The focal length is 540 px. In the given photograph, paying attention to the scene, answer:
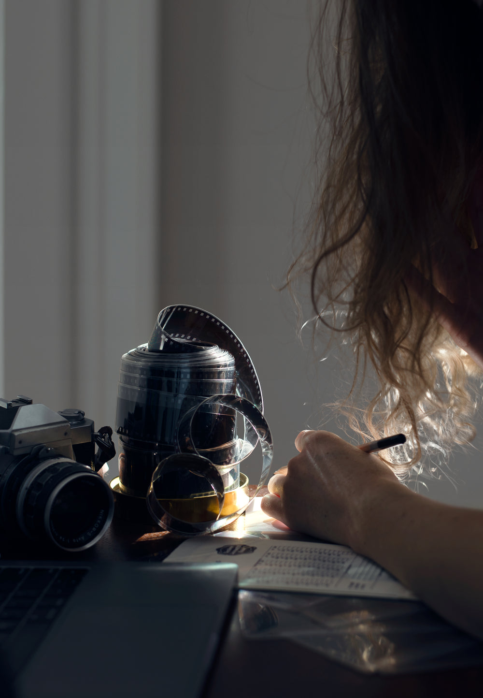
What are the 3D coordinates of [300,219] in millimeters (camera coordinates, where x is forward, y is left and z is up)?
(1607, -177, 387)

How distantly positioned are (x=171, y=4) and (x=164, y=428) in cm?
147

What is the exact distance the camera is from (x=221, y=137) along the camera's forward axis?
1.62 m

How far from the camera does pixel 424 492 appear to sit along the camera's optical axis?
1696 mm

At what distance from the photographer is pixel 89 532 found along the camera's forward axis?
0.56 m

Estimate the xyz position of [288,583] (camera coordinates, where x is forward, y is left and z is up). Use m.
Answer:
(0.47, -0.04, -0.21)

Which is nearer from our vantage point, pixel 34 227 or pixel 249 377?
pixel 249 377

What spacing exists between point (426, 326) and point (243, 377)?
0.27 metres

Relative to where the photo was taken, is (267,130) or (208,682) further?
(267,130)

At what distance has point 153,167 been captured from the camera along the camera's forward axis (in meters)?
1.62

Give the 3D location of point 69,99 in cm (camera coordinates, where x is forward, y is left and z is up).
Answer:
(135, 43, 63)

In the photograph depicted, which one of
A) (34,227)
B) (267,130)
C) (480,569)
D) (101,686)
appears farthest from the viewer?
(267,130)

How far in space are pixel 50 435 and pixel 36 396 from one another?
2.49ft

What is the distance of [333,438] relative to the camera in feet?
2.22

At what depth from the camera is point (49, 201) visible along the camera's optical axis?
4.33 feet

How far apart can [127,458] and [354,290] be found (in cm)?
38

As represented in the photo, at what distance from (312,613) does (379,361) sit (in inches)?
16.7

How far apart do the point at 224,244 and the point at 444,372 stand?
0.92 metres

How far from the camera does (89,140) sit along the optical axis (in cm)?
141

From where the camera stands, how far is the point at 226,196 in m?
1.64

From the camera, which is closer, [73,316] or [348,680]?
[348,680]

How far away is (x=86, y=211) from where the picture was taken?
55.7 inches

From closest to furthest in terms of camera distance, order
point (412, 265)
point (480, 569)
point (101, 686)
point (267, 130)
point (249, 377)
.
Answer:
point (101, 686) → point (480, 569) → point (412, 265) → point (249, 377) → point (267, 130)
